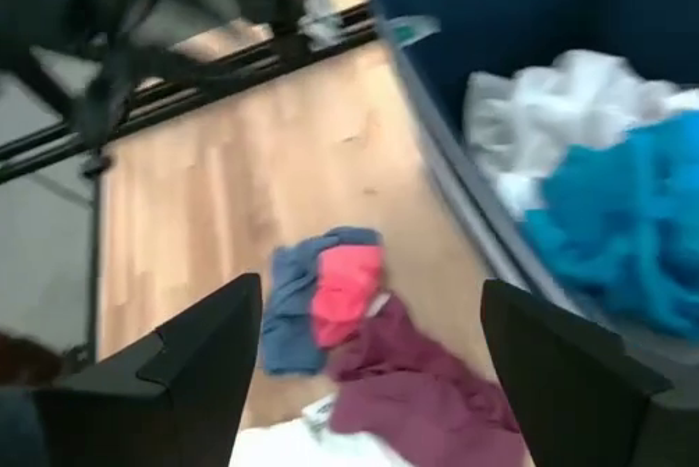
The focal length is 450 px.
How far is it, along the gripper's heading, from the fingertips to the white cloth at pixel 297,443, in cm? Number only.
25.8
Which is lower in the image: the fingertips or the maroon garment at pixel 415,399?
The maroon garment at pixel 415,399
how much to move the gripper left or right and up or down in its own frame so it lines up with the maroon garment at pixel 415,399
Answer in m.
right: 0.067, down: 0.250
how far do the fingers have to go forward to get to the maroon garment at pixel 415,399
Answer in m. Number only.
0.240
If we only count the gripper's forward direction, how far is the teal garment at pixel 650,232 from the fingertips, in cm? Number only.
15.3
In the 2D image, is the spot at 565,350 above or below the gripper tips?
Below
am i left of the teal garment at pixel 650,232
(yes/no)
Yes
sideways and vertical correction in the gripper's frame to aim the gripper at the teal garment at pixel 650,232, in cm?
right: 18.0, down: 4.5
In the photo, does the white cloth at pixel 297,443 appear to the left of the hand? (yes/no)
Yes
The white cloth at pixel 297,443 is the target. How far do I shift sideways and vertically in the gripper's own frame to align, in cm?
left: 4.8, down: 32.5
